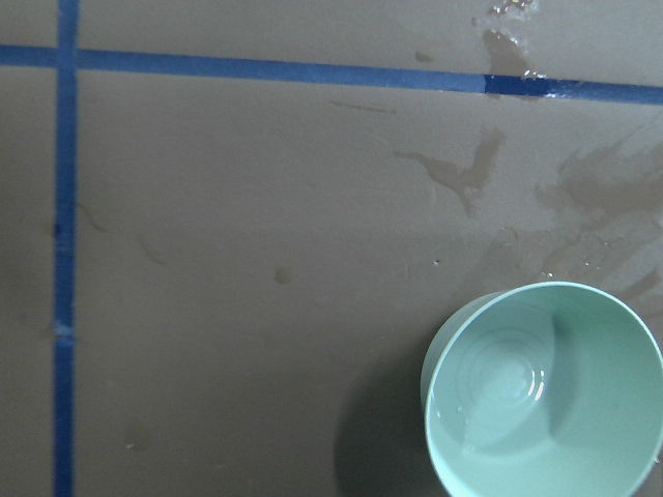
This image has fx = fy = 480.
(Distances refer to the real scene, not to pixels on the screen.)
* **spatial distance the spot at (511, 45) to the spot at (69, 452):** 12.2 inches
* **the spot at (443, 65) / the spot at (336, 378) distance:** 6.9 inches
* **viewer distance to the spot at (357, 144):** 9.8 inches
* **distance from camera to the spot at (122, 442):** 9.5 inches
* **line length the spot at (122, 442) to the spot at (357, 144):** 7.6 inches
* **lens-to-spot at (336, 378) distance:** 10.0 inches
